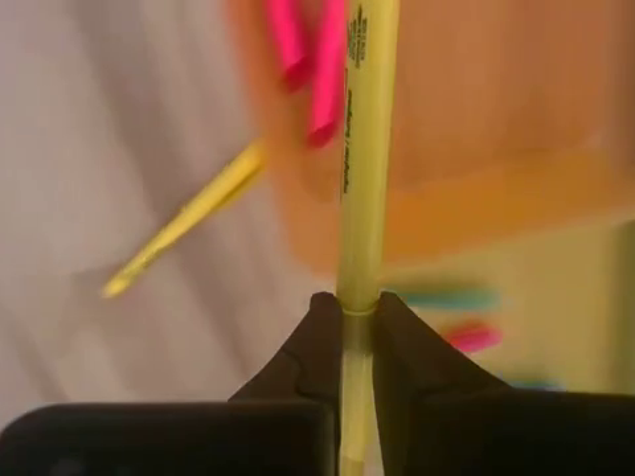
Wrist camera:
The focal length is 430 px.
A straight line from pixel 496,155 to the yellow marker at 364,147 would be 18.0 centimetres long.
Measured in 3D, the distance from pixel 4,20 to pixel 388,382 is 24.3 centimetres.
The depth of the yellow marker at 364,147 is 8.9 centimetres.
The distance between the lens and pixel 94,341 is 27.5 centimetres.
